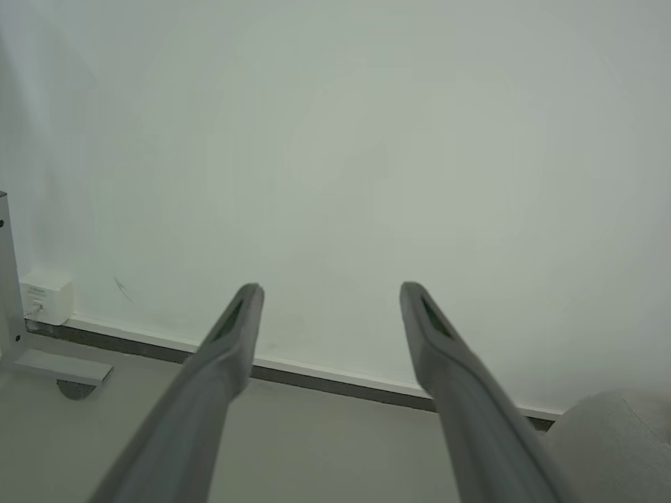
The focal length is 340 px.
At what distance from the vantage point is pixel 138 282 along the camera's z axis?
69.0 centimetres

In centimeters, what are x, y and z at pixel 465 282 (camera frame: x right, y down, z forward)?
(27.0, 6.5, 71.1)

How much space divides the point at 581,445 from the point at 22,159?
1.089 m

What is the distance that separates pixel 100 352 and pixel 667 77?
1.209m

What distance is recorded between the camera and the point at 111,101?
1.849 feet

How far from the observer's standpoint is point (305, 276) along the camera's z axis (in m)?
0.696

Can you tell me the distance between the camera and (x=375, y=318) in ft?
2.426

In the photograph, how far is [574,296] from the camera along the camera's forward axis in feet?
2.392

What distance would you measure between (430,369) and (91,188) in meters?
0.731

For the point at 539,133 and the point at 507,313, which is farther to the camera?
the point at 507,313

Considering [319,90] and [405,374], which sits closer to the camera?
[319,90]

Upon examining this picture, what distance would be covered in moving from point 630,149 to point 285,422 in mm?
842

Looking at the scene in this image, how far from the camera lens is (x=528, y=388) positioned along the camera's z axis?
82.8cm

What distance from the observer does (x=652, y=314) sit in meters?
0.751

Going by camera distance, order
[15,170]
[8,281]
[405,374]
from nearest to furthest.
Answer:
[8,281] < [15,170] < [405,374]

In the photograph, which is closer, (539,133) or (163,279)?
(539,133)

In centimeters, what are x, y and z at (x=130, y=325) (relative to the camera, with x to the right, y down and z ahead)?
(-45.5, 16.5, 72.8)

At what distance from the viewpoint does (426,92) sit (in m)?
0.577

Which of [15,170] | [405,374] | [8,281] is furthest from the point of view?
[405,374]

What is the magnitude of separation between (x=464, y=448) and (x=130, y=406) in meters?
0.756

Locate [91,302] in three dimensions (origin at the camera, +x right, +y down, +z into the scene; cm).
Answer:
(-52.9, 11.1, 70.5)

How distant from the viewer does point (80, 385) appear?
60.0 cm

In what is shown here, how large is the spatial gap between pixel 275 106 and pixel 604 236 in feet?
2.219
